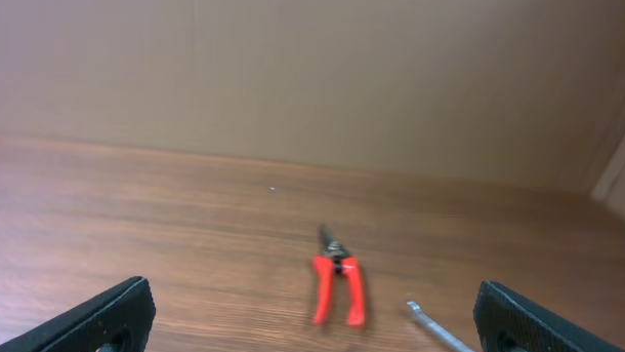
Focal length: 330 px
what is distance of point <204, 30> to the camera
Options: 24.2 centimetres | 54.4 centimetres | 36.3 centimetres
54.4 centimetres

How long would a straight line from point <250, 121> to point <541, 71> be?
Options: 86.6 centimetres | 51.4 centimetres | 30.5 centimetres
51.4 centimetres

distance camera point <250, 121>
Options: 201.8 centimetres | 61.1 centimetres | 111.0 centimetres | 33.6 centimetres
61.1 centimetres

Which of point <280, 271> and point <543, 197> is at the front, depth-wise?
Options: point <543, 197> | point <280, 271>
point <280, 271>

